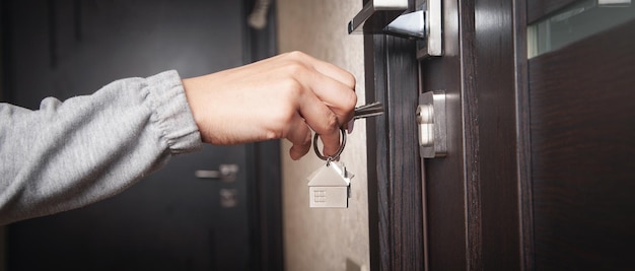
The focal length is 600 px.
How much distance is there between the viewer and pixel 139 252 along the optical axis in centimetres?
273

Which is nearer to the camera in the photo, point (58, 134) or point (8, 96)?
point (58, 134)

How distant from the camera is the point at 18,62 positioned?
8.84 ft

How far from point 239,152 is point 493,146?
7.36 ft

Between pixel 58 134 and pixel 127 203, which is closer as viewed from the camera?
pixel 58 134

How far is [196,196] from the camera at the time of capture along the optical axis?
2752 mm

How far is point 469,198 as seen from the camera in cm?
64

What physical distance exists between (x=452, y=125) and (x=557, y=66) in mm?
185

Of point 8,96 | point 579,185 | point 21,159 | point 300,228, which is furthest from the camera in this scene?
point 8,96

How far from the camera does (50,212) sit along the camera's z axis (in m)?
0.61

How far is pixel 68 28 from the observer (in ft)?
8.86

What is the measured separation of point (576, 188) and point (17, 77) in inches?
107

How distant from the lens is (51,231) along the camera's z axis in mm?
2680

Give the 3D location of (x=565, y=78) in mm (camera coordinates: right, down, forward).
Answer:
(198, -45, 480)

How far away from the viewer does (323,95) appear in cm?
62

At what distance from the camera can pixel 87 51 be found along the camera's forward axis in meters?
2.70

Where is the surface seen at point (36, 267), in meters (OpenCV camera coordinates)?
(-1.27, 0.59, 2.70)

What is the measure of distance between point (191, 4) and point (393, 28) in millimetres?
2223

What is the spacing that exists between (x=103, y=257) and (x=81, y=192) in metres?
2.29

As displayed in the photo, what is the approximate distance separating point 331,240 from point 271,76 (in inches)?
32.9

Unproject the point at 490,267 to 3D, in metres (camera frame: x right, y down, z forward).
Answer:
(0.17, 0.13, 0.61)

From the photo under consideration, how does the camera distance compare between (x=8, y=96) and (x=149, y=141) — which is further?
(x=8, y=96)

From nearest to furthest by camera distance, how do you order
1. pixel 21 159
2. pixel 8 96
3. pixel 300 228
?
1. pixel 21 159
2. pixel 300 228
3. pixel 8 96
